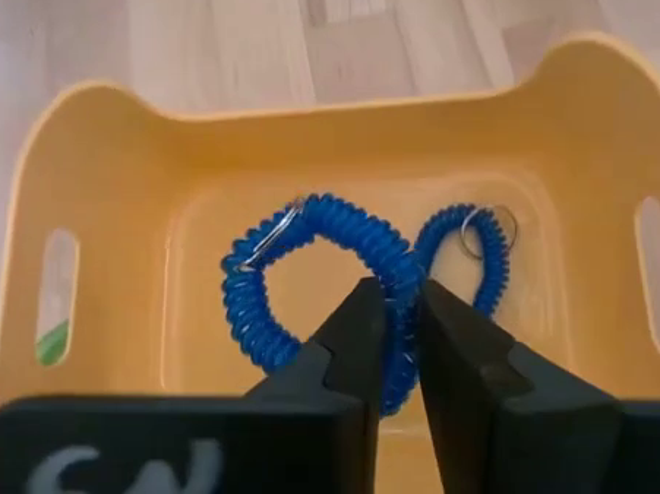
Input: Quick sanity check: is the yellow bin at [155, 181] closer than 70 mm to the end effector tips?
1: No
2: Yes
Output: 1: No
